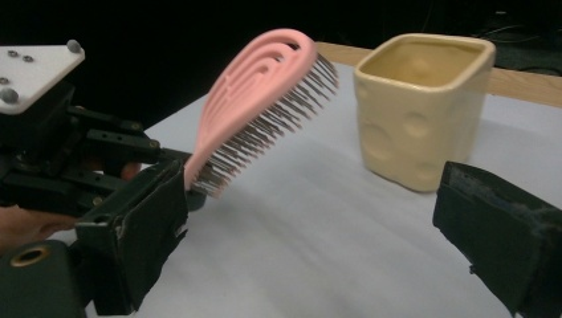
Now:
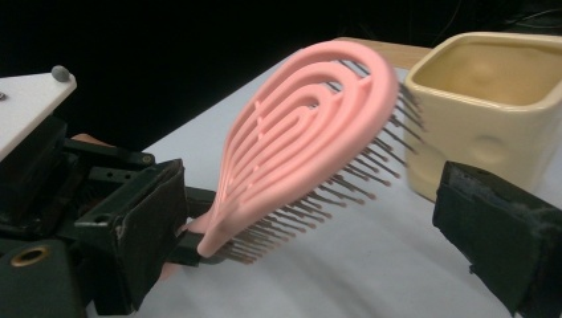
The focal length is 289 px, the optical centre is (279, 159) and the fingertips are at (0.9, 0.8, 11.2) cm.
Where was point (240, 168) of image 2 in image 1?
[213, 123]
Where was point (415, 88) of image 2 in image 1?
[361, 75]
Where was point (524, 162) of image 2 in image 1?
[442, 135]
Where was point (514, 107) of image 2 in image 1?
[432, 88]
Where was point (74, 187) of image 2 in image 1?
[76, 142]
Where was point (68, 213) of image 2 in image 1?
[71, 161]
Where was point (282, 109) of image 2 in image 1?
[244, 77]
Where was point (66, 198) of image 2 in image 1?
[70, 149]
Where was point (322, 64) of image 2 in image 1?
[272, 44]
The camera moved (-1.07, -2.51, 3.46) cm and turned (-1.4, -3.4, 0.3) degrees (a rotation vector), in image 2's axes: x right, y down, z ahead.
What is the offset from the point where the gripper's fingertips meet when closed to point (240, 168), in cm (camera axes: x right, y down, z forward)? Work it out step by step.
Match in image 1: (213, 123)
Lens distortion: small
Without the rotation = (213, 123) rotated by (1.4, 3.4, -0.3) degrees = (230, 117)
Disparity in y = 117 - 168 = -51 px
Pixels from centre = 117 - 159 = -42 px
Depth = (focal length · move down - pixels from centre · move ahead) / disparity = (289 · (-2.51) - (-42) · 3.46) / (-51) = (-725.39 - (-145.32)) / (-51) = -580.07 / (-51) = 11.4 cm
Right of the camera = (x - centre x) · depth / focal length = (240 - 279) · 11.4 / 289 = -1.5 cm
Down from the camera = (y - centre y) · depth / focal length = (168 - 159) · 11.4 / 289 = 0.4 cm
From the fingertips = (right, down, depth) - fingertips = (-1.5, 0.4, 11.4) - (0.9, 0.8, 11.2) = (-2.4, -0.4, 0.2) cm
If I closed now, would that point be between the fingertips? maybe
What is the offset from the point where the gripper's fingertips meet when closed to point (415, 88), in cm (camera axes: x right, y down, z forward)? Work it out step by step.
Match in image 1: (361, 75)
Lens distortion: small
Without the rotation = (361, 75) rotated by (1.4, 3.4, -0.3) degrees = (380, 65)
Disparity in x = 380 - 415 = -35 px
Pixels from centre = 380 - 279 = 101 px
Depth = (focal length · move right - pixels from centre · move ahead) / disparity = (289 · (-1.07) - 101 · 3.46) / (-35) = (-309.23 - 349.46) / (-35) = -658.69 / (-35) = 18.8 cm
Right of the camera = (x - centre x) · depth / focal length = (415 - 279) · 18.8 / 289 = 8.8 cm
Down from the camera = (y - centre y) · depth / focal length = (88 - 159) · 18.8 / 289 = -4.6 cm
From the fingertips = (right, down, depth) - fingertips = (8.8, -4.6, 18.8) - (0.9, 0.8, 11.2) = (7.9, -5.4, 7.6) cm
If I closed now, would that point be between the fingertips? no
